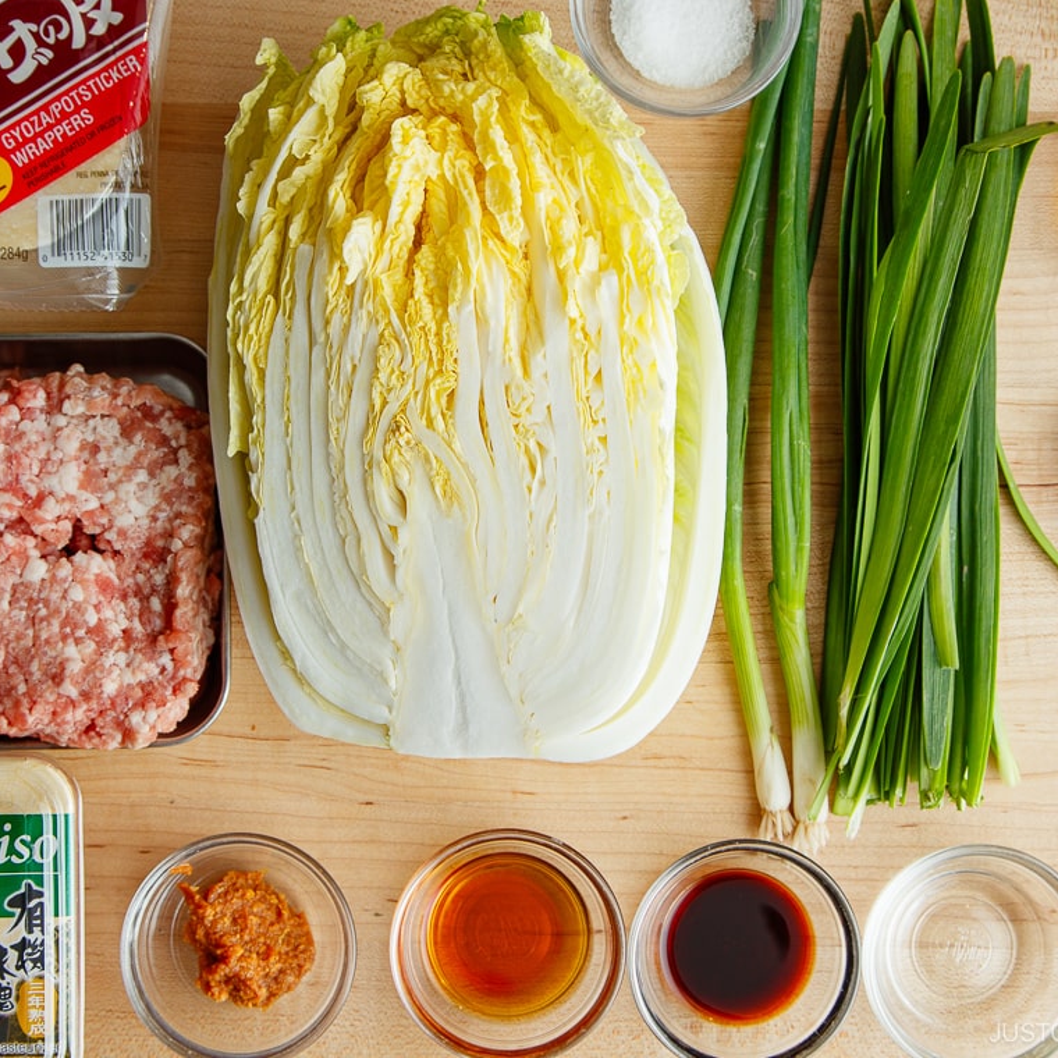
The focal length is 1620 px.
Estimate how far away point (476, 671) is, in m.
0.505
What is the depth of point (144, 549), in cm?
52.5
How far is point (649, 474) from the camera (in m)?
0.499
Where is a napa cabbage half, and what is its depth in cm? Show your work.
Pixel: (464, 396)
Edges: (416, 21), (510, 749)
Size in pixels = sqrt((510 - 416)**2 + (749 - 21)**2) = 734 px
Real size ~ 22.6 cm
Depth = focal length * real size / size in pixels = 1620 * 22.6 / 734 = 49.9 cm
